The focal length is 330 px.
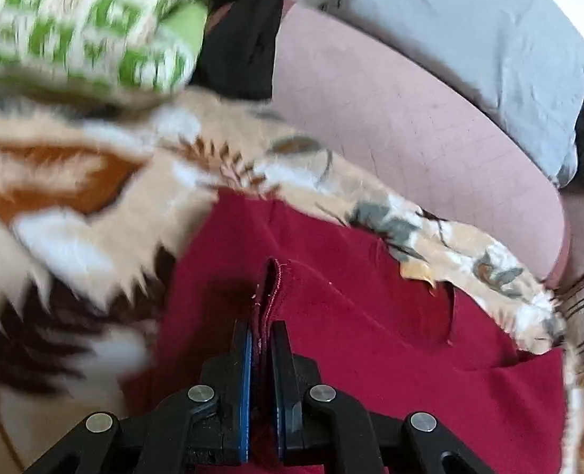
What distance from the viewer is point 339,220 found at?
1.135 ft

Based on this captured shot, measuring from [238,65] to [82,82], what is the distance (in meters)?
0.177

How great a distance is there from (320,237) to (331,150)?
0.526 ft

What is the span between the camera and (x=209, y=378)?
82 mm

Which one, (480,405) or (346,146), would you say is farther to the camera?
(346,146)

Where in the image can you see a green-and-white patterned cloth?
(23,19)

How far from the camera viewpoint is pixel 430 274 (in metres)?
0.315

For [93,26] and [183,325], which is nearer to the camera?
[183,325]

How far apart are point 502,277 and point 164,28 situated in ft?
1.909

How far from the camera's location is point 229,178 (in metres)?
0.300

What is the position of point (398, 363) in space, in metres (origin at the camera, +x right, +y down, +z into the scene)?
(0.075, 0.085, 0.204)

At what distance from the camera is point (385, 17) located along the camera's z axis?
41.4 cm

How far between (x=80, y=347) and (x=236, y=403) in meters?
0.109

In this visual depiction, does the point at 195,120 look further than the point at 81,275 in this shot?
Yes

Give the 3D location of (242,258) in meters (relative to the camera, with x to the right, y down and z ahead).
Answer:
(-0.026, 0.012, 0.173)

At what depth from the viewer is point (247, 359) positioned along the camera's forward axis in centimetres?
8.9

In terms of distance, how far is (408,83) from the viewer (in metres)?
0.395

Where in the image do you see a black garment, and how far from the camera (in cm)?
(241, 14), 33.9 cm

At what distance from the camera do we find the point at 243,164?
0.340m
